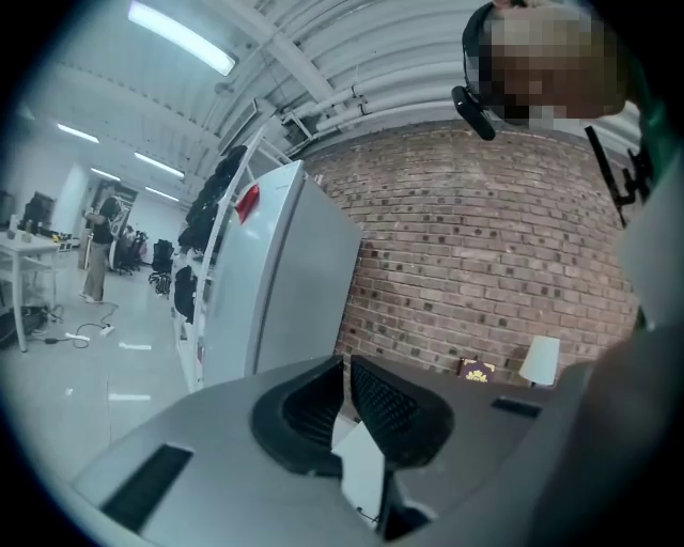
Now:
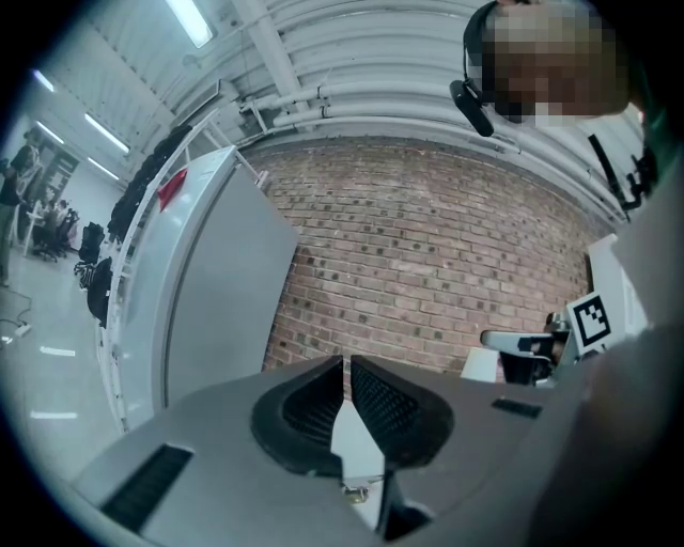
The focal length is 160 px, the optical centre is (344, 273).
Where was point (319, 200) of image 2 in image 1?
[375, 195]
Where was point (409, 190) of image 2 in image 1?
[464, 174]
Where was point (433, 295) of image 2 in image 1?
[497, 281]
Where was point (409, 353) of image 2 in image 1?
[474, 340]
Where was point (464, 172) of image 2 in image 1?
[515, 148]
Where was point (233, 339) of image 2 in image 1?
[312, 325]
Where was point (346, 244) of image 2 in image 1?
[408, 235]
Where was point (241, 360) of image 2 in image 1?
[317, 344]
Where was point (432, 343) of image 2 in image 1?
[496, 330]
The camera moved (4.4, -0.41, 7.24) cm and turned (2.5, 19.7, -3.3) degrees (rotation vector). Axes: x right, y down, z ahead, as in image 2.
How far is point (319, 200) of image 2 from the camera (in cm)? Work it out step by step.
Same point in image 1: (375, 195)
Lens distortion: small
Without the rotation = (375, 195) rotated by (-2.5, -19.7, 3.3) degrees = (324, 205)
Parallax in x = 324 − 319 = 5 px, too small to triangulate
Estimated depth ≈ 98.8 cm
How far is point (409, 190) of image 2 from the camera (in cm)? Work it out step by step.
Same point in image 1: (464, 174)
Lens distortion: too large to triangulate
Estimated depth ≈ 87.9 cm
